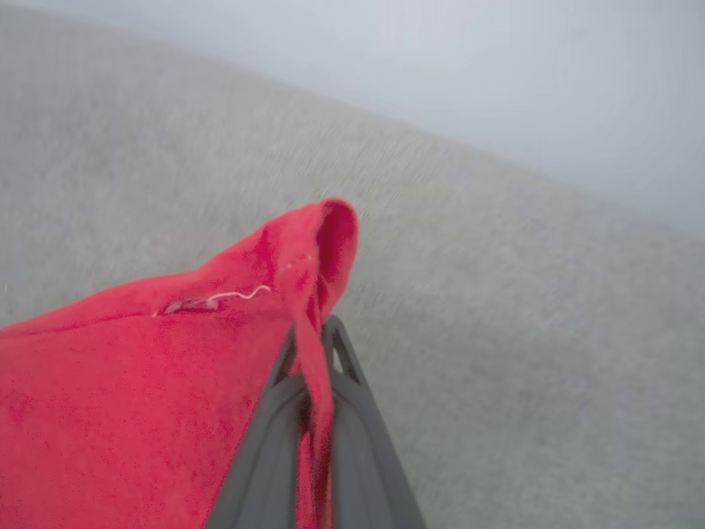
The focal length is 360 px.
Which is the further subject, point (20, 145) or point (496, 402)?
point (20, 145)

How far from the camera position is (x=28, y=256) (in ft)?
0.645

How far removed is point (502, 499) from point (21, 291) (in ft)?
0.896

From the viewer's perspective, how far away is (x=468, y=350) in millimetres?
188

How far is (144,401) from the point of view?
155mm

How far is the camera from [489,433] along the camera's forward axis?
174 mm

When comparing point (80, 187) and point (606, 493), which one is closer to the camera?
point (606, 493)

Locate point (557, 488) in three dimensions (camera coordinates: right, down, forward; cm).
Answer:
(8.9, 9.8, 16.7)

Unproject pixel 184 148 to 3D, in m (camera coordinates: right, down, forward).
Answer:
(-0.112, -0.078, 0.230)

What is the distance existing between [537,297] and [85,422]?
22.4 centimetres

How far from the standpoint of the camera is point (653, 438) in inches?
7.09

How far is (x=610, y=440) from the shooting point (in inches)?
6.96

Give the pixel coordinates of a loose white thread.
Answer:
(261,287)

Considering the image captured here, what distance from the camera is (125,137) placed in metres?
0.238

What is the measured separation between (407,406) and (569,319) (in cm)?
9.1

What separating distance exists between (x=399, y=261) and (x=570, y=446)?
113 millimetres

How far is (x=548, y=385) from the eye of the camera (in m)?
0.183
